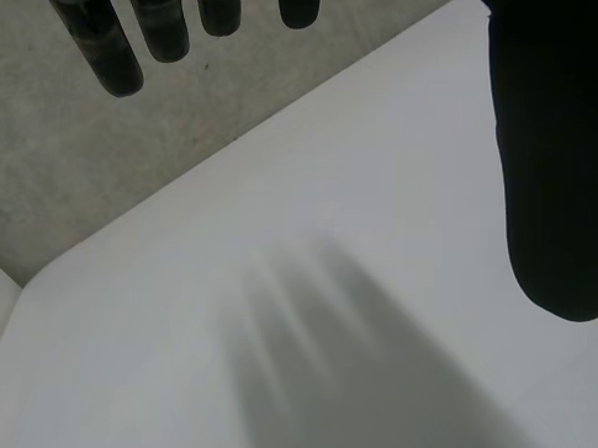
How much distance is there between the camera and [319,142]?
48.9 cm

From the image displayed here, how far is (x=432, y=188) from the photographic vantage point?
12.38 inches

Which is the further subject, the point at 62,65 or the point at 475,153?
the point at 62,65

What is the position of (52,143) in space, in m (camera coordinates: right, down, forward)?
(-0.302, -0.099, 0.600)

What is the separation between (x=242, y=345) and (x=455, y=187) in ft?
0.54

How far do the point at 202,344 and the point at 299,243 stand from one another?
0.10 m

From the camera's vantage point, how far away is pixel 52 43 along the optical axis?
562 mm

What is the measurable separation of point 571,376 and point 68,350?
0.38 m

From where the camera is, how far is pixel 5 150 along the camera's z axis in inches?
23.15

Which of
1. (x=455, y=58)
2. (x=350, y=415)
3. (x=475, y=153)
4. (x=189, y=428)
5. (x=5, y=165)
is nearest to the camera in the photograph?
(x=350, y=415)

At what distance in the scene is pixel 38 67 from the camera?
22.33 inches

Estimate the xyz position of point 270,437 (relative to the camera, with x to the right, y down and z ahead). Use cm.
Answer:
(-1.3, 9.8, 22.3)

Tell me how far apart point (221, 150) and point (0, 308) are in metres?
0.32

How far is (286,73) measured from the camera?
653mm

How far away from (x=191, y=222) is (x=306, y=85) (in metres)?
0.28

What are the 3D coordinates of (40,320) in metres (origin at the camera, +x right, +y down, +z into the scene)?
(-0.261, 0.098, 0.499)

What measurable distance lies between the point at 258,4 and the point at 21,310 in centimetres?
46.2

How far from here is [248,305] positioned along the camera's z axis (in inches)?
12.55

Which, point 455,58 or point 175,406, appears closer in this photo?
point 175,406

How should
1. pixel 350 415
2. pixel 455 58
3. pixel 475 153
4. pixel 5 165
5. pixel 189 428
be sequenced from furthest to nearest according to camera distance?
pixel 5 165 > pixel 455 58 > pixel 475 153 > pixel 189 428 > pixel 350 415

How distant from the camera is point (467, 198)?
0.28 meters

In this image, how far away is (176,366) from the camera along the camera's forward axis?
1.008ft

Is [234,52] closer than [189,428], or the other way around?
[189,428]
